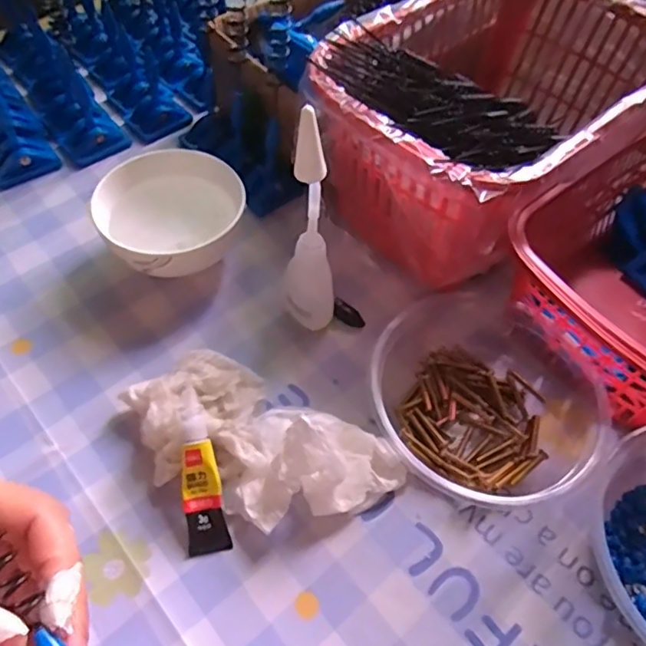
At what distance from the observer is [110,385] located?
32.5 centimetres

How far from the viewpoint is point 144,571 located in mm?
271

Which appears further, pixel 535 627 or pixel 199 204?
pixel 199 204

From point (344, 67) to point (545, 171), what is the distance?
0.438 ft

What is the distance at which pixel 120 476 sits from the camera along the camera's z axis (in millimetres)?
295

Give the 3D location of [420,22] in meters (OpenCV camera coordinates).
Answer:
(0.064, -0.197, 0.379)

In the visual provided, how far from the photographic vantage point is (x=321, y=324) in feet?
1.136

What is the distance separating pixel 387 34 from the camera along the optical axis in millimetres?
359

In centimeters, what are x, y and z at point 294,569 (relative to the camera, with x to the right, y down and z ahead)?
(-1.4, 11.8, 27.6)

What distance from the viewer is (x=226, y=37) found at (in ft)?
1.188

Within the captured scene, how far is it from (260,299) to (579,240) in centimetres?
21.5

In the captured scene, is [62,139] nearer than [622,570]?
No

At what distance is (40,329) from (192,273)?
9.5 centimetres

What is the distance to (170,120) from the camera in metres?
0.448

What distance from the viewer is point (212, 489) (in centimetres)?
27.9

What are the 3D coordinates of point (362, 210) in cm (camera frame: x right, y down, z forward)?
(2.5, -7.2, 36.9)

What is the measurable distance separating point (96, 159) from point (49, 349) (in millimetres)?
161

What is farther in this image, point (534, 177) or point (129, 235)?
point (129, 235)

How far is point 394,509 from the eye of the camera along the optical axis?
0.295m

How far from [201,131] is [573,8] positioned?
0.278 m

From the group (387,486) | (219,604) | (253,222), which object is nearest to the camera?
(219,604)

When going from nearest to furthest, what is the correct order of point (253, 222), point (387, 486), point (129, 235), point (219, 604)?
point (219, 604)
point (387, 486)
point (129, 235)
point (253, 222)

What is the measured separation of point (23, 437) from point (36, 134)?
248 mm
